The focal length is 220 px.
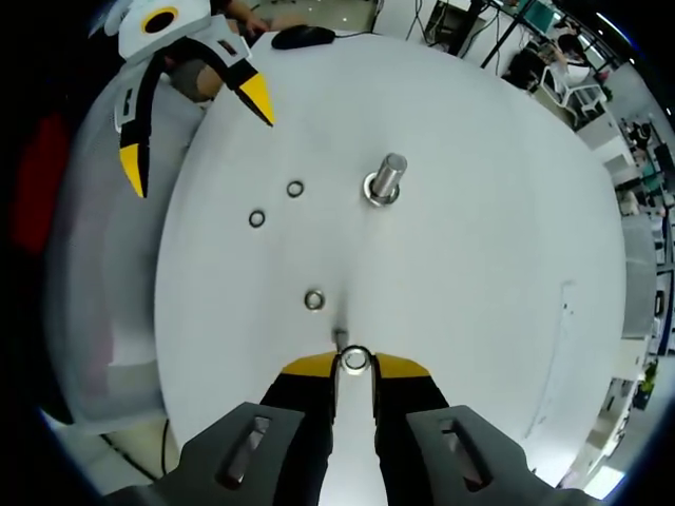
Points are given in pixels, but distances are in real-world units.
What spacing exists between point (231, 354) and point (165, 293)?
106mm

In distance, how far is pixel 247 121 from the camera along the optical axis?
0.223m

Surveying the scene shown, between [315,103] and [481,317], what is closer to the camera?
[481,317]

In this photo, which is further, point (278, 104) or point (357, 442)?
point (278, 104)

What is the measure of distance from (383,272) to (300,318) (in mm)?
89

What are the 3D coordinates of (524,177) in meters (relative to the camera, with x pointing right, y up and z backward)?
(0.273, 0.121, -0.242)

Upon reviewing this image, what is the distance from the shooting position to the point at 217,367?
186mm

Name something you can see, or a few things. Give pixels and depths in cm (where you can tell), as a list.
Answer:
- small upright bolt (340,338): 18.9 cm
- washer (354,358)

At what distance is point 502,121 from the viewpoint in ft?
0.836

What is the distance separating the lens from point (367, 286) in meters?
0.207

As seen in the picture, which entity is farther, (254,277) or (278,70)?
(278,70)

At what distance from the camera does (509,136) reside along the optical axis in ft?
0.825

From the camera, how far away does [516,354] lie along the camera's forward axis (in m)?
0.208

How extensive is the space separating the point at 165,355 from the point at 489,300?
0.385 metres

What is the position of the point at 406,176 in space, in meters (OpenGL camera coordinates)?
(0.067, 0.087, -0.224)

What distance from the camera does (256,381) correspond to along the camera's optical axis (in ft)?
0.616

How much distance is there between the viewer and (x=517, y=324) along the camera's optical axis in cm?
21.3

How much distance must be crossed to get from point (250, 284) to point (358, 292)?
10.3 cm
